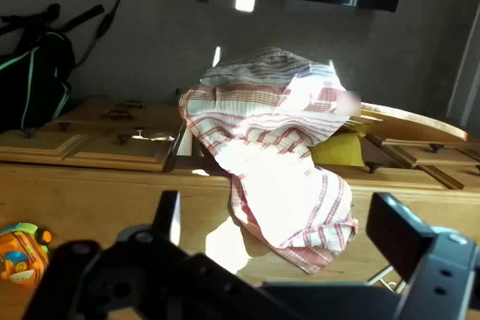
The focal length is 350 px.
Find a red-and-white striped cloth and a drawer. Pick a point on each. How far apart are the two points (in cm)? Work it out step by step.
Red-and-white striped cloth: at (257, 111), depth ≈ 51.9 cm
Drawer: at (479, 178), depth ≈ 69.8 cm
Difference in the image plane ≈ 47.7 cm
Depth difference = 69.8 − 51.9 = 17.9 cm
Straight-line distance = √(difference in the image plane² + depth difference²) = √(47.7² + 17.9²) = 50.9 cm
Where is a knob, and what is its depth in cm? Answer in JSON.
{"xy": [372, 165], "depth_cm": 71.9}
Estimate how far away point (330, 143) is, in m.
0.865
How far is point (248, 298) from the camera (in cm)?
8.1
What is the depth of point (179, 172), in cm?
62.7
